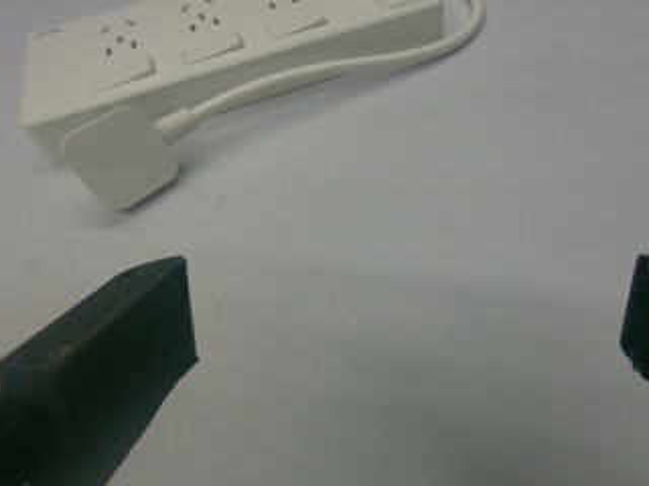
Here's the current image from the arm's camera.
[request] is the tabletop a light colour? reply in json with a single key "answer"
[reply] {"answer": "yes"}
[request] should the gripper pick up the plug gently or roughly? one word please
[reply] gently
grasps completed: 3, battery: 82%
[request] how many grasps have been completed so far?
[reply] 3 grasps
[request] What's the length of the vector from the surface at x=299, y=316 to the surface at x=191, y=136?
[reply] about 11.8 centimeters
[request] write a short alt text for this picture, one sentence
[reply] a white power strip with its cord and plug lies on a pale surface in front of a dark gripper.
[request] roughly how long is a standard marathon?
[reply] about 42 kilometres
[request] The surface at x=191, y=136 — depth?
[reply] about 22.7 centimeters
